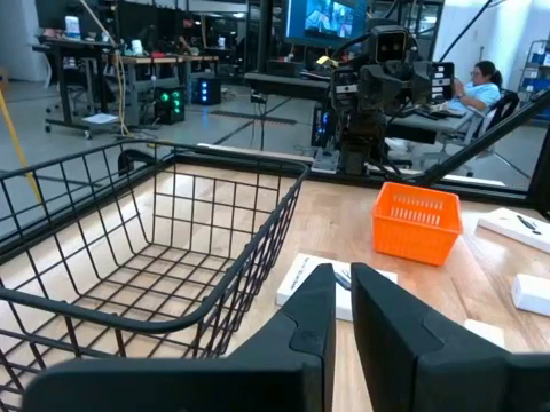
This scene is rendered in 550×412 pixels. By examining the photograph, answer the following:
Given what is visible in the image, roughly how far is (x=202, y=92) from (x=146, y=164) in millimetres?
4076

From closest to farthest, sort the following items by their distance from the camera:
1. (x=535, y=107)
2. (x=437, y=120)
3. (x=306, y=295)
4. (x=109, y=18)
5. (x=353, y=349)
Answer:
(x=306, y=295) → (x=353, y=349) → (x=535, y=107) → (x=437, y=120) → (x=109, y=18)

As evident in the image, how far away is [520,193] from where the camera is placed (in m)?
0.684

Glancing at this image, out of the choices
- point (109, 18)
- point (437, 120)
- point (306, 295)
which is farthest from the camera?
point (109, 18)

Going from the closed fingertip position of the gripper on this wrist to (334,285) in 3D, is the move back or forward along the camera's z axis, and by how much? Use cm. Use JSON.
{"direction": "back", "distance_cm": 1.8}

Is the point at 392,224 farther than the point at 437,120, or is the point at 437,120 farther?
the point at 437,120

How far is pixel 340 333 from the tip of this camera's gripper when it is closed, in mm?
243

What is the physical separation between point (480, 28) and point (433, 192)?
161.87 inches

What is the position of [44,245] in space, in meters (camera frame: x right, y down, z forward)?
(-0.260, 0.045, 0.439)

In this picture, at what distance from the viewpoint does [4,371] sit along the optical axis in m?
0.281

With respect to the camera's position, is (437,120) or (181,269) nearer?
(181,269)

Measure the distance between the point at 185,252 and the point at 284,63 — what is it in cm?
108.5

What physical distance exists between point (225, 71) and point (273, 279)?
449.0 cm

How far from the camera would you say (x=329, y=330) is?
0.067 m

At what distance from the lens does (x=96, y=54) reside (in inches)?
143.01

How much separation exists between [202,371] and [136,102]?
13.680 feet

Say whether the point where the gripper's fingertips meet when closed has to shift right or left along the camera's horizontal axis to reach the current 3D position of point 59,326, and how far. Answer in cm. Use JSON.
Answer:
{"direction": "left", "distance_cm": 20.1}

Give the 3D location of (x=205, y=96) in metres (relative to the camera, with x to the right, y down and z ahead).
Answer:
(-0.822, -1.315, 4.553)

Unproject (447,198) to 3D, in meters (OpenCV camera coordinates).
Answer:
(0.260, -0.011, 0.538)

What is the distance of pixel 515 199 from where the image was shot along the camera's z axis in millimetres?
669

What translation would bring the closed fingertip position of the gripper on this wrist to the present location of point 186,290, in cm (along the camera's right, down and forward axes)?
(-10.8, 6.5, 27.4)

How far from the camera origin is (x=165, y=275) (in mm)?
404

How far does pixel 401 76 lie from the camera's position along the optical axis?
20.54 inches

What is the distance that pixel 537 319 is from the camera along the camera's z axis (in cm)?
35.8

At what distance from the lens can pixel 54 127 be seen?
3.907 m

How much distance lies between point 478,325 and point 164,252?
0.345 metres
